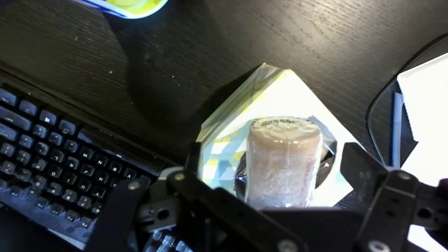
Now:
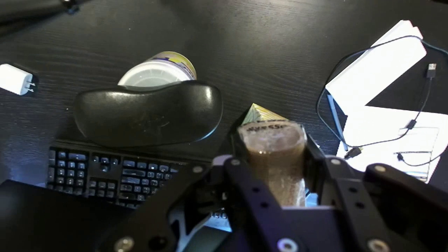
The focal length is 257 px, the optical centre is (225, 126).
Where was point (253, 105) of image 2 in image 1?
[263, 65]
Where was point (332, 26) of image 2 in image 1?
out of view
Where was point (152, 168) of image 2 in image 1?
[46, 120]
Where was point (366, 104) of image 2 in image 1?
out of view
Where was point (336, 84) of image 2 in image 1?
[417, 79]
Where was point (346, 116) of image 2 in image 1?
[415, 143]
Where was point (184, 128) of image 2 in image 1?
out of view
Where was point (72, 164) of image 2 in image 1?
out of view
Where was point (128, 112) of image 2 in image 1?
out of view
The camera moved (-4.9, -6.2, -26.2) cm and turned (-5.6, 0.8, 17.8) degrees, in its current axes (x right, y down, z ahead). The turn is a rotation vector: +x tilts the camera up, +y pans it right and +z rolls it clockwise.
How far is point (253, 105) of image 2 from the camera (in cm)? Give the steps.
Same point in image 1: (263, 65)
Lens distortion: small
Corrected for the turn = (263, 65) rotated by (5.6, -0.8, -17.8) degrees = (236, 30)
Parallax in y = 30 − 105 = -75 px
Pixels from centre = 30 − 126 = -96 px
Depth = (focal length × move down − pixels from centre × move ahead) ÷ parallax = (257 × (-6.2) − (-96) × (-26.2)) ÷ (-75) = (-1593.4 − 2515.2) ÷ (-75) = -4108.6 ÷ (-75) = 54.8 cm
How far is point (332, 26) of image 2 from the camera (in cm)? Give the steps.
Same point in image 1: out of view, so can't triangulate
Depth ≈ 52.9 cm
